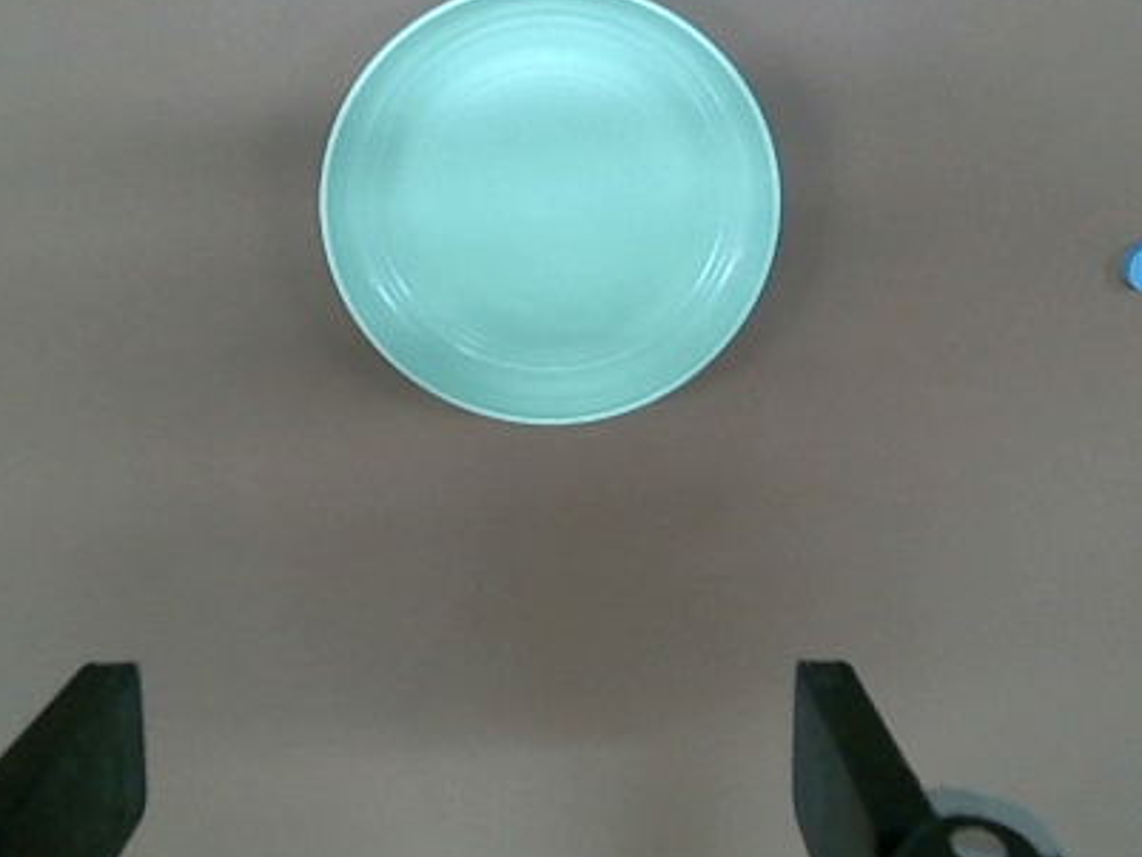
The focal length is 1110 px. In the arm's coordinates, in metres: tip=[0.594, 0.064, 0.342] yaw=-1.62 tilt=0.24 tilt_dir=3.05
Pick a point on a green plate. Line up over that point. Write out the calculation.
Green plate: pixel (548, 206)
Where the gripper would land: (524, 159)
Offset right in the picture ≈ 0.010 m
Offset up in the picture ≈ -0.023 m
Picture right, in the arm's axes = (cos(yaw), sin(yaw)) = (cos(-1.62), sin(-1.62)) = (-0.049, -0.999)
Picture up, in the arm's axes = (-sin(yaw), cos(yaw)) = (0.999, -0.049)
Move = offset right * picture right + offset up * picture up = 0.010 * (-0.049, -0.999) + (-0.023) * (0.999, -0.049) = (-0.023, -0.009) m
Goal = tip + move = (0.594, 0.064) + (-0.023, -0.009) = (0.571, 0.055) m
Distance to move = sqrt((-0.023)^2 + (-0.009)^2) = 0.025 m
Lined up before the move (within 0.02 m)? 0.025 >= 0.02, so no
